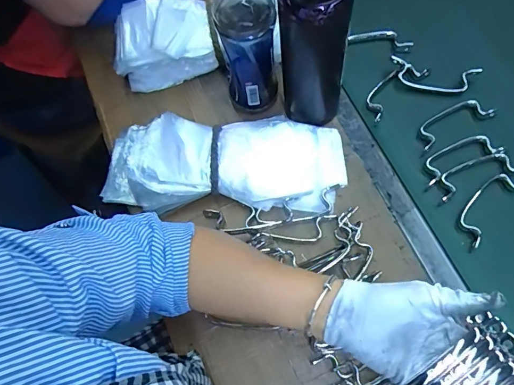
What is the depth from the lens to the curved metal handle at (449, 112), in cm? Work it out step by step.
Edges: (423, 146), (495, 110)
Real size across the line of sight ≈ 11.3 cm
Size in pixels = √((495 - 423)² + (146 - 110)²) = 80 px
Focal length ≈ 390 px
Depth = focal length × real size / size in pixels = 390 × 11.3 / 80 = 55.1 cm
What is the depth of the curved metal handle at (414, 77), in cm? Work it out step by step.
Edges: (390, 58), (482, 73)
Real size across the line of sight ≈ 13.5 cm
Size in pixels = √((482 - 390)² + (73 - 58)²) = 93 px
Depth = focal length × real size / size in pixels = 390 × 13.5 / 93 = 56.6 cm
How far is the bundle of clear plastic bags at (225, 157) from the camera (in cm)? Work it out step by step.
Edges: (110, 165), (346, 165)
Real size across the line of sight ≈ 31.3 cm
Size in pixels = 346 - 110 = 236 px
Depth = focal length × real size / size in pixels = 390 × 31.3 / 236 = 51.7 cm
